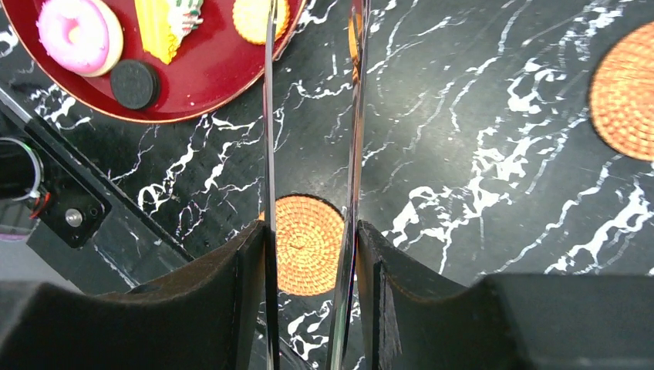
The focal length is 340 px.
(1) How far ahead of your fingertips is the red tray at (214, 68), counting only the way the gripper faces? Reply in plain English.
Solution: Approx. 19.8 centimeters.
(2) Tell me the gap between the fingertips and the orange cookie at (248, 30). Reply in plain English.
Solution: 21.0 centimeters in a straight line.
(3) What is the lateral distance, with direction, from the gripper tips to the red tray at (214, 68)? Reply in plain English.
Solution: 9.3 centimeters left to line up with the red tray at (214, 68).
